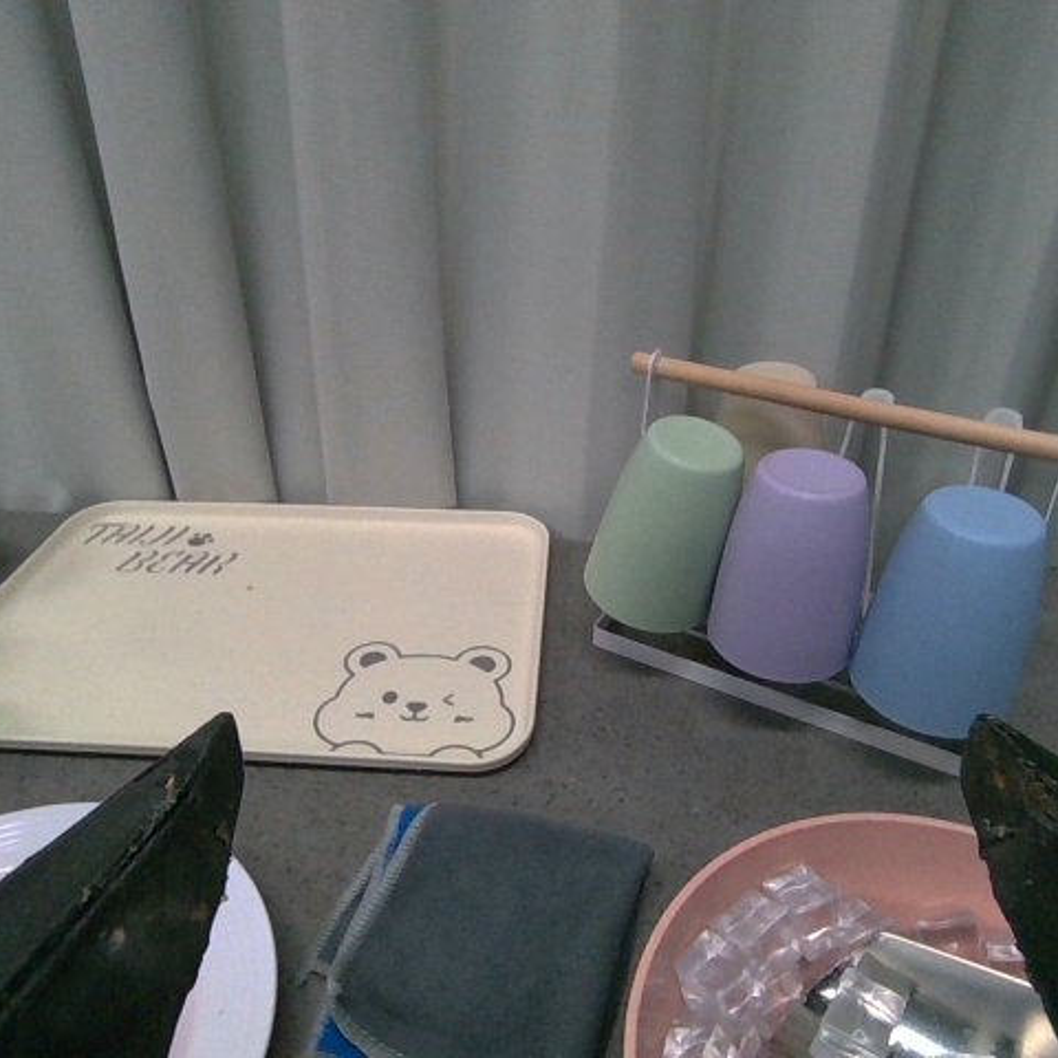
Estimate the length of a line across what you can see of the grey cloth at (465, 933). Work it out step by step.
Real size ≈ 12.9 cm
Opposite edges: (333, 927), (628, 942)
Apparent size = √((628 − 333)² + (942 − 927)²) = 295 px
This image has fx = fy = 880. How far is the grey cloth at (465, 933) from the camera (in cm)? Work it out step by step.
Depth = focal length × real size / apparent size = 880 × 12.9 / 295 = 38.5 cm
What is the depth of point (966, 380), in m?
0.611
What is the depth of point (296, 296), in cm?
62.7
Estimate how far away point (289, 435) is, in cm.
69.1
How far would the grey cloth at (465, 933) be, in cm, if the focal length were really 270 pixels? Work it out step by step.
Depth = focal length × real size / apparent size = 270 × 12.9 / 295 = 11.8 cm
